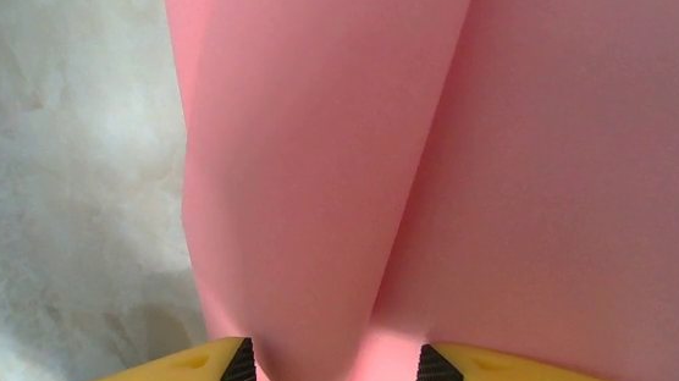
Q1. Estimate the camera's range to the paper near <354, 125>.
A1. The paper near <354, 125> lies at roughly 83 mm from the camera.

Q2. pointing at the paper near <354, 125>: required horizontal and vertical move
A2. Lining the jaws up with the paper near <354, 125> requires a translation of 2 mm right and 44 mm up.

